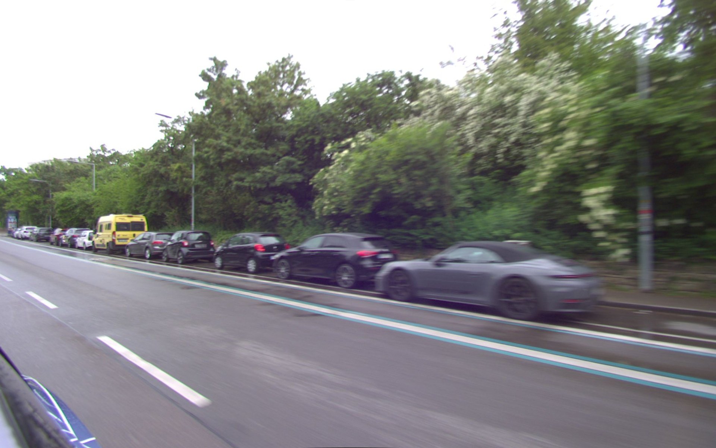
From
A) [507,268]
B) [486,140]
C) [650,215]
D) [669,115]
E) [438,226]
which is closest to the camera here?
[507,268]

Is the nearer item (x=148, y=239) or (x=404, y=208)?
(x=404, y=208)

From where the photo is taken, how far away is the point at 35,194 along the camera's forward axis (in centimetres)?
6359

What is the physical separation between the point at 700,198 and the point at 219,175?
21723 millimetres

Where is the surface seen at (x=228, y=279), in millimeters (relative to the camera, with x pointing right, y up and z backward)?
(-3769, -1681, -11261)

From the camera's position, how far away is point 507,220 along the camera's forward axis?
1109 centimetres

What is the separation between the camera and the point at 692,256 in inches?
328

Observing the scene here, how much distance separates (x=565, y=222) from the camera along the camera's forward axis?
10483mm

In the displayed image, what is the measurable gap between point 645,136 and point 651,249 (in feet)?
8.12

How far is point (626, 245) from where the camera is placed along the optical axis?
7.81 meters

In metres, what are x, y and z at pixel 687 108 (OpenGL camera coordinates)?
(6.58, 2.17, -7.30)

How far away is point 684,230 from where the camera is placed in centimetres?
846

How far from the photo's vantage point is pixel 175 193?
2908cm

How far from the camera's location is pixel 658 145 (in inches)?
341

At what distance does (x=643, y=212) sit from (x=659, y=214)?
31cm

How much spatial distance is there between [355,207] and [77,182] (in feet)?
163

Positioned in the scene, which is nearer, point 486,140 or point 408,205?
point 408,205

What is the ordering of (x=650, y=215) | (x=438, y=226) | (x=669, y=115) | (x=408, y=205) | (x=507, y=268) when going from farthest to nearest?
(x=408, y=205) > (x=438, y=226) > (x=650, y=215) > (x=669, y=115) > (x=507, y=268)

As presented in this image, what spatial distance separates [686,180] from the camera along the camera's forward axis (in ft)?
25.7

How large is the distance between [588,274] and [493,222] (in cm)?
525

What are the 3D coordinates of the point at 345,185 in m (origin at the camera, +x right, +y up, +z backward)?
(-0.29, 1.40, -14.57)

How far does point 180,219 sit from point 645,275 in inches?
1148

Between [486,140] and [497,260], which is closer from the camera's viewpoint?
[497,260]
